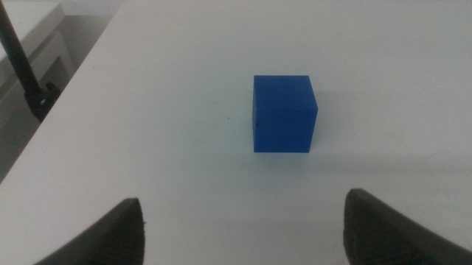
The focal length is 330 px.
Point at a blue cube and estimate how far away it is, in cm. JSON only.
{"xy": [284, 103], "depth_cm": 26.0}
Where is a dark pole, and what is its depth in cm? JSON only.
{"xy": [41, 99], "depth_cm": 44.9}
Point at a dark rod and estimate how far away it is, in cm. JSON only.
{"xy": [10, 41], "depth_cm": 40.5}
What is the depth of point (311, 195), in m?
0.256
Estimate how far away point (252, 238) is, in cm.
22.9
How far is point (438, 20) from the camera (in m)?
0.485
